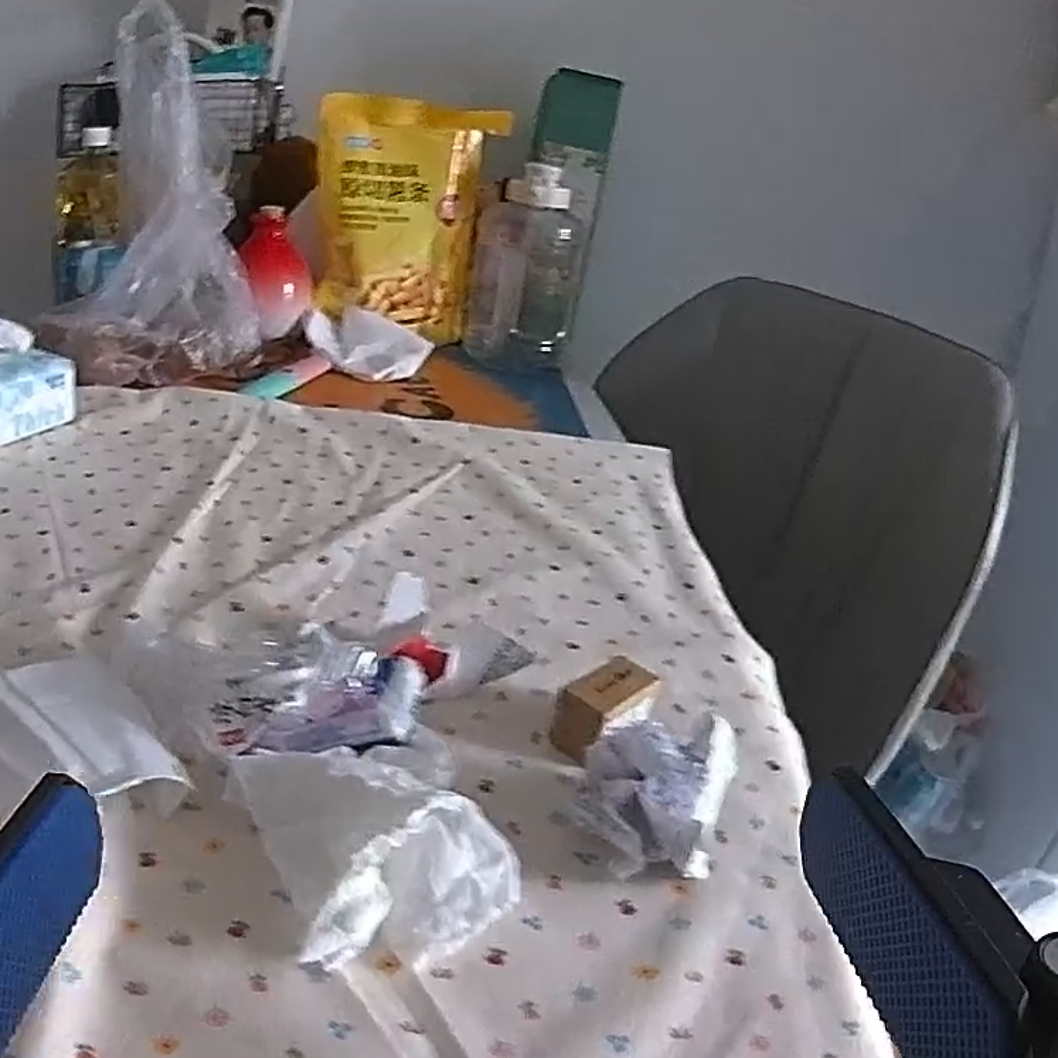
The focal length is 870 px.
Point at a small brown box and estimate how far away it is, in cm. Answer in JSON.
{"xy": [599, 704], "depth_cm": 36.5}
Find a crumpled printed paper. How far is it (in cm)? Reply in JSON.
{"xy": [650, 798], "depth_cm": 28.8}
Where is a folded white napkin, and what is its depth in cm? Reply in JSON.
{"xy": [33, 748], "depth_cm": 28.4}
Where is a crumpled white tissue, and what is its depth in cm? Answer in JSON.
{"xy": [393, 861], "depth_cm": 27.9}
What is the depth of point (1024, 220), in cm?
104.4
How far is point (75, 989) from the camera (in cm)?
23.2
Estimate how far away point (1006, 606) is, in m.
1.138
